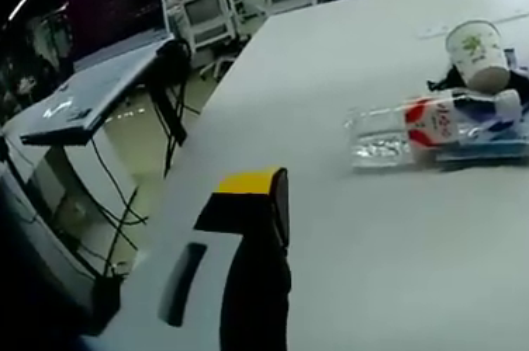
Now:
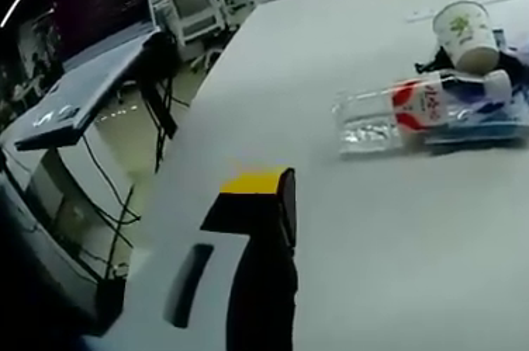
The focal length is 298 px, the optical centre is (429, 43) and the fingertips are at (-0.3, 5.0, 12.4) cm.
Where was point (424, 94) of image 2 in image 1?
[436, 112]
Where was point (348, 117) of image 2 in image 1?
[360, 132]
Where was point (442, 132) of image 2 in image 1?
[453, 149]
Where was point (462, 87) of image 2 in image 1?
[473, 106]
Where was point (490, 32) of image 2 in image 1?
[501, 52]
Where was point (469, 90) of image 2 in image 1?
[480, 109]
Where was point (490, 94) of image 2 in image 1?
[500, 113]
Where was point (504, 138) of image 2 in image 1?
[513, 156]
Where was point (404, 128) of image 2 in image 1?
[416, 144]
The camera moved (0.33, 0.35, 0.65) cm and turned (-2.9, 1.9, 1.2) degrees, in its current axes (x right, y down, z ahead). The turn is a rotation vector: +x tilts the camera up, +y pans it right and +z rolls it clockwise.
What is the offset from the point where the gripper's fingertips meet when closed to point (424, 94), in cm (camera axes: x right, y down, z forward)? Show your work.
In image 1: (436, 112)
Lens distortion: small
Without the rotation = (436, 112) rotated by (2.9, -1.9, -1.2) degrees = (427, 96)
Shift in x = 427 − 424 = 3 px, too small to triangulate
Estimated depth ≈ 26.7 cm
Right of the camera = (x − centre x) × depth / focal length = (424 − 429) × 26.7 / 298 = -0.4 cm
Down from the camera = (y − centre y) × depth / focal length = (94 − 43) × 26.7 / 298 = 4.6 cm
Offset = (right, down, depth) − fingertips = (-0.4, 4.6, 26.7) − (-0.3, 5.0, 12.4) = (-0.1, -0.4, 14.3) cm
Between the fingers? no
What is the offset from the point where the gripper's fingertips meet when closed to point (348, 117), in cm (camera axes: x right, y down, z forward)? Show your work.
In image 1: (360, 132)
Lens distortion: small
Without the rotation = (360, 132) rotated by (2.9, -1.9, -1.2) degrees = (352, 118)
Shift in x = 352 − 348 = 4 px, too small to triangulate
Estimated depth ≈ 32.4 cm
Right of the camera ≈ -9.3 cm
Down from the camera ≈ 8.4 cm
Offset = (right, down, depth) − fingertips = (-9.3, 8.4, 32.4) − (-0.3, 5.0, 12.4) = (-9.0, 3.4, 20.0) cm
Between the fingers? no
